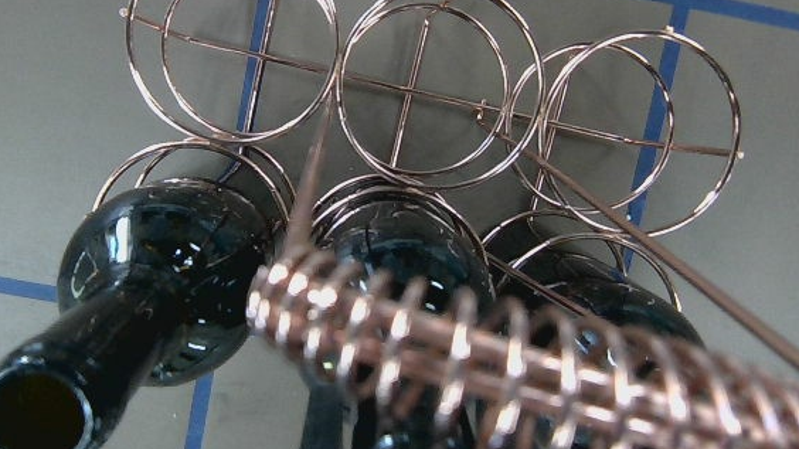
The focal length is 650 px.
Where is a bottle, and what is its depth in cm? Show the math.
Location: (160, 265)
Edges: (57, 288), (201, 375)
Size in pixels = √((201 − 57)² + (375 − 288)²) = 168 px
True size ≈ 5.7 cm
Distance from the camera = focal length × true size / size in pixels = 650 × 5.7 / 168 = 22.1 cm
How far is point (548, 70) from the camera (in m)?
0.38
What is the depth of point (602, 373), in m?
0.07
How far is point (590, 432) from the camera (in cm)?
8.2
